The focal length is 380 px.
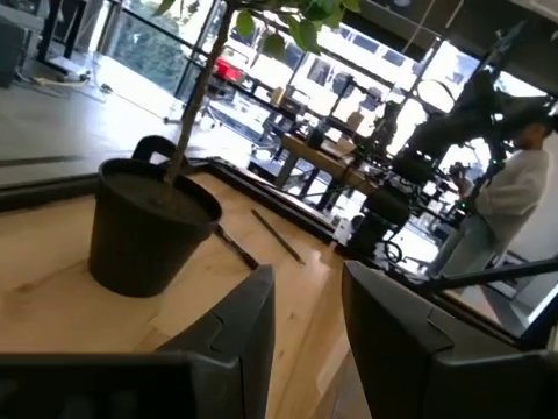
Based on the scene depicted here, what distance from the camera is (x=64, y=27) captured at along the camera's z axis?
4.137 meters

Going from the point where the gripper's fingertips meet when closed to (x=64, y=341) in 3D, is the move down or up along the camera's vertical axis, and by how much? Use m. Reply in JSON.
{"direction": "down", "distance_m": 0.079}

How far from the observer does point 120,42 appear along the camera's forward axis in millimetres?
4709

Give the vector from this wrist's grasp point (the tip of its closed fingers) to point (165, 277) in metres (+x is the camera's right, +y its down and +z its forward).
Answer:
(-0.117, 0.045, 0.249)

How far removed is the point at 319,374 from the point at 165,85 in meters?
4.870

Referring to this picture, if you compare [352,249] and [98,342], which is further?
[352,249]

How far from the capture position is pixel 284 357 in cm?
38.5

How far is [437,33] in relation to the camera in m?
3.786

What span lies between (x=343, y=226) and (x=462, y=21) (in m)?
3.910

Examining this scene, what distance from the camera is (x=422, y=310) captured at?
74mm

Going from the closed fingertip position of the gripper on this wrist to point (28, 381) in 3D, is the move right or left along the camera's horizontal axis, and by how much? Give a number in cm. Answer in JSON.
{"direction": "left", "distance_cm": 3.2}

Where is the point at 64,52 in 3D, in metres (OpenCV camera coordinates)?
(-2.483, -1.810, 4.299)

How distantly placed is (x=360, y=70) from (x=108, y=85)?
9.981 ft

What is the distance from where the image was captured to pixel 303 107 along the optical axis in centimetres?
380.1

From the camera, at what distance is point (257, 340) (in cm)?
6.8

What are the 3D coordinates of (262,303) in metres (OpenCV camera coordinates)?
(-0.003, 0.019, 0.078)

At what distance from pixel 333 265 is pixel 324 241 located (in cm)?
10.0

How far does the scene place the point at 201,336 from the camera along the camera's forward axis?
0.063 meters

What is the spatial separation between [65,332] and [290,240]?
447 millimetres

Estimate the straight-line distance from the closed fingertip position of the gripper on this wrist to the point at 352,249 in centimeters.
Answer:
66.7

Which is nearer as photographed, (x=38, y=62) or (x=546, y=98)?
(x=546, y=98)

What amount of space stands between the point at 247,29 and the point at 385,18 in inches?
160.73

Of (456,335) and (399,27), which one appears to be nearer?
(456,335)

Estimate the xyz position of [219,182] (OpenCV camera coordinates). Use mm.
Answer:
(-125, -57, 789)

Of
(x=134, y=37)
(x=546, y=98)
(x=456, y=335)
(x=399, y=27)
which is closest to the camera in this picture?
(x=456, y=335)

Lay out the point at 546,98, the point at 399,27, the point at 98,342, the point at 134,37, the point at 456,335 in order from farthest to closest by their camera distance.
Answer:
1. the point at 134,37
2. the point at 399,27
3. the point at 546,98
4. the point at 98,342
5. the point at 456,335

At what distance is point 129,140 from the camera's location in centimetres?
343.4
